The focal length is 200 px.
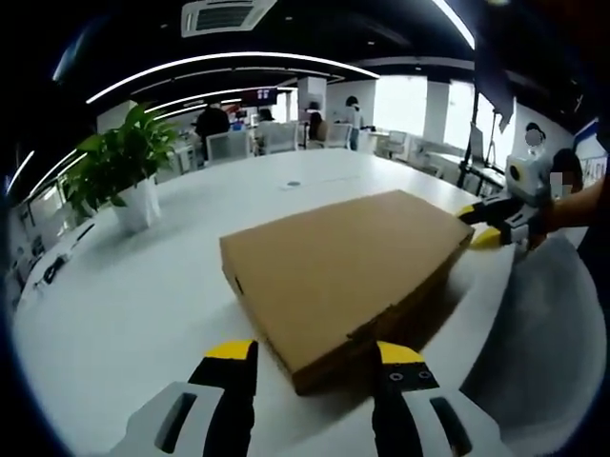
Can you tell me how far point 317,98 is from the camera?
301.9cm

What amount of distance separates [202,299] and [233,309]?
0.053 meters

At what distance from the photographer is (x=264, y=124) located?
214.0 centimetres

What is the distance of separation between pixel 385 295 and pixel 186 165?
12.224 ft

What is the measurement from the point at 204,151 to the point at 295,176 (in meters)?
2.252

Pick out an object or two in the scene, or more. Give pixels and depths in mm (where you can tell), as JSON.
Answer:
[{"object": "closed brown cardboard shoe box", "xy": [334, 272], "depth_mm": 144}, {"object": "potted green plant", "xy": [118, 162]}, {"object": "white round table", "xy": [142, 305]}]

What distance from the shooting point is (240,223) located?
406mm

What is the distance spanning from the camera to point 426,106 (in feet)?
10.478

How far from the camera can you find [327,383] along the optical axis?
0.164 m

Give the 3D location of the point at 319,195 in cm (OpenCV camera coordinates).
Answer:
(1.1, -14.5, 52.8)

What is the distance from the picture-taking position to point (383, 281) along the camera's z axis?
0.452ft

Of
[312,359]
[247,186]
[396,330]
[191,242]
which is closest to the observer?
[312,359]

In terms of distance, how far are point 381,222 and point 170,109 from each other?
24.255ft

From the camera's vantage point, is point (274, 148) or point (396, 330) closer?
point (396, 330)

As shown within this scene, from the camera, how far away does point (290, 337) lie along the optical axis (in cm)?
10.4

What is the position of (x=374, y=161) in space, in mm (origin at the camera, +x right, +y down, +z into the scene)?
(304, -460, 951)

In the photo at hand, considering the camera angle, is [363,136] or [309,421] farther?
[363,136]

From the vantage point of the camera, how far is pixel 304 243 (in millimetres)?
170
